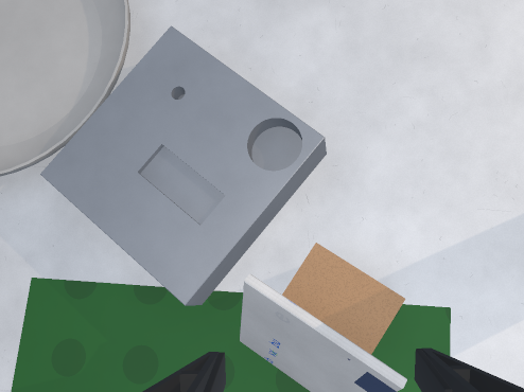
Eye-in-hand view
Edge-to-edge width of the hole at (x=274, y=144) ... 4.0cm
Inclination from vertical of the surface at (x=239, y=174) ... 90°
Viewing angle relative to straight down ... 19°
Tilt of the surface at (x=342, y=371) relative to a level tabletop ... 63°
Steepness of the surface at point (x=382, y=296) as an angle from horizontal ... 0°
